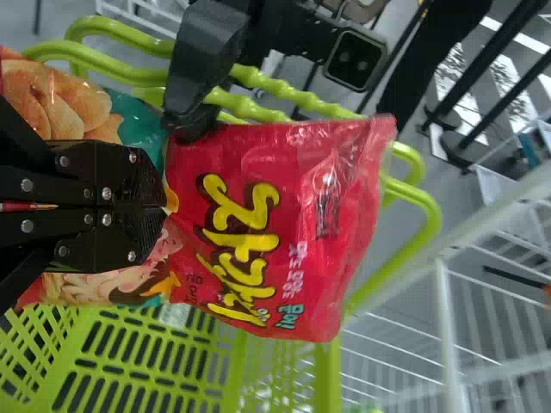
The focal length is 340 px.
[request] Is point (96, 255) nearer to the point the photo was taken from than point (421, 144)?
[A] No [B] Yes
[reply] B
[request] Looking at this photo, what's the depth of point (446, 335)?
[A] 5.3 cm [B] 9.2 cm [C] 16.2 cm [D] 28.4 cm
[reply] D
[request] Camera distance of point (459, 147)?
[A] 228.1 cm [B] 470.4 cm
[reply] A
